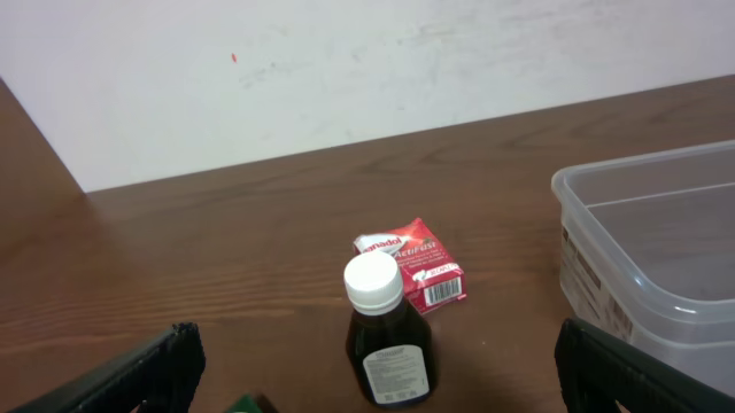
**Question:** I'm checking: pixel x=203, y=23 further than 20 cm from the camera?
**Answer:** yes

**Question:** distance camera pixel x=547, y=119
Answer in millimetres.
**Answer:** 558 mm

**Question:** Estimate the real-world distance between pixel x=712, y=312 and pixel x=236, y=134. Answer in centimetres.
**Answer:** 60.5 cm

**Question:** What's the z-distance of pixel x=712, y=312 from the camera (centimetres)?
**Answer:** 15.7 cm

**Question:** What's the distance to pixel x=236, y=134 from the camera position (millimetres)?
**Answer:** 611 mm

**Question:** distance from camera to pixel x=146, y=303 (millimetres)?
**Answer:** 384 mm

